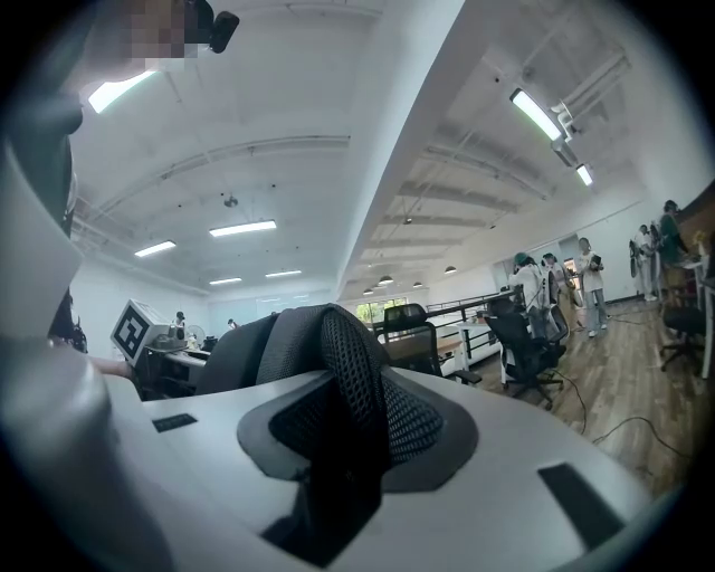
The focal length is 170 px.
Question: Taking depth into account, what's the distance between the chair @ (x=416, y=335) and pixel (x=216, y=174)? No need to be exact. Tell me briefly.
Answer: Just about 367 cm.

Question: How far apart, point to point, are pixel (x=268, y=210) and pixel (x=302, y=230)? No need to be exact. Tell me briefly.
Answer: Best guess: 122 cm.

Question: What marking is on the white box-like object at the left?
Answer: It has a black and white square marker pattern on it.

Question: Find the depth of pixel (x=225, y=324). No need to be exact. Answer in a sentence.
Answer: I'd say 496 cm.

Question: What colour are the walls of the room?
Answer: The walls are white.

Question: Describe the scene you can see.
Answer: This is a wide fisheye view of a bright, open office or workshop with desks, black mesh chairs and long ceiling lights. Several people are standing on the right side of the room, where the floor looks like wood and has cables lying on it. Part of a person is also visible close by on the left, and a pale surface with black mesh parts fills the foreground.

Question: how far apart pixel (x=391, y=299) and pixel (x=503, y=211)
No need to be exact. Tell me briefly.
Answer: Somewhere around 539 cm.

